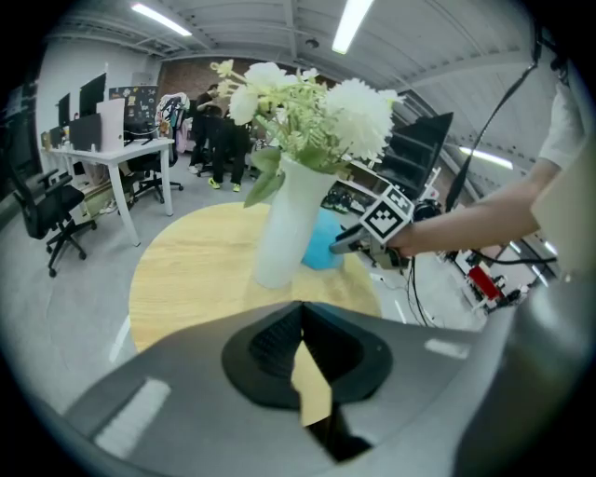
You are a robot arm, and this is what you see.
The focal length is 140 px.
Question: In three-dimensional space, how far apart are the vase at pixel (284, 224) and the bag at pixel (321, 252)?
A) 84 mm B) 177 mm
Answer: B

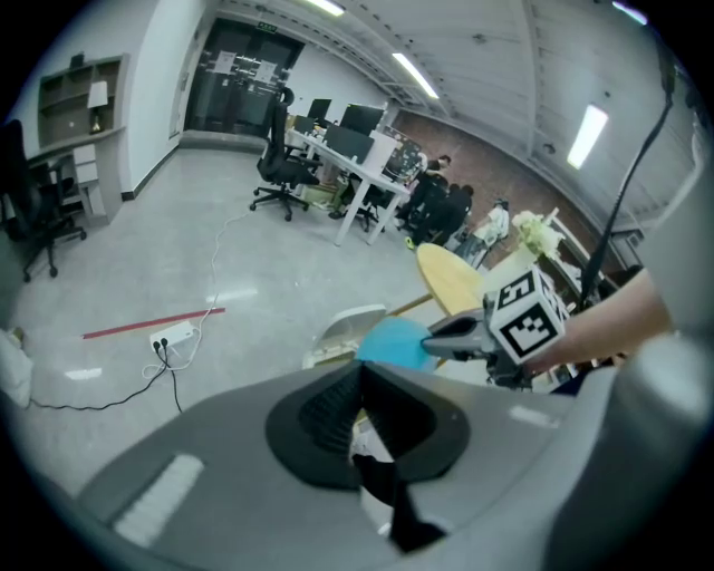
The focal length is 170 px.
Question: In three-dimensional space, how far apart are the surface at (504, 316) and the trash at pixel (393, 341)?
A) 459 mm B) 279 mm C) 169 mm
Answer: C

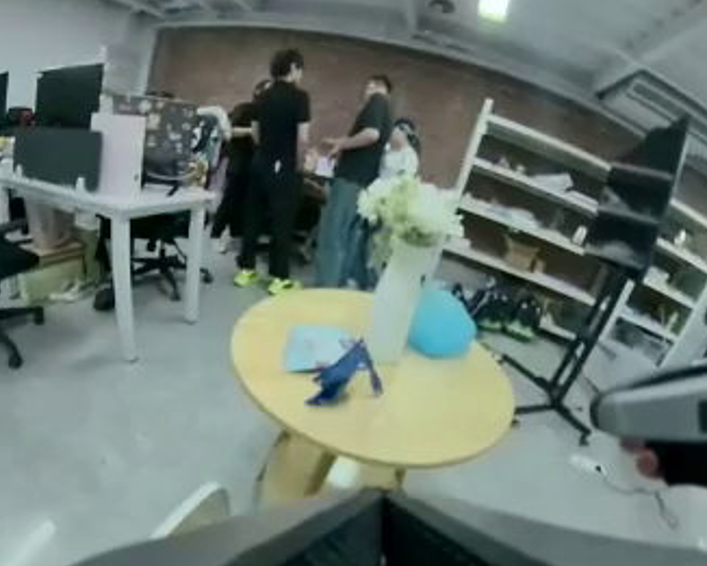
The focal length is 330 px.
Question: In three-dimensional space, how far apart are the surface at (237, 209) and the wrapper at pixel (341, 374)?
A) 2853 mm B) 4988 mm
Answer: A

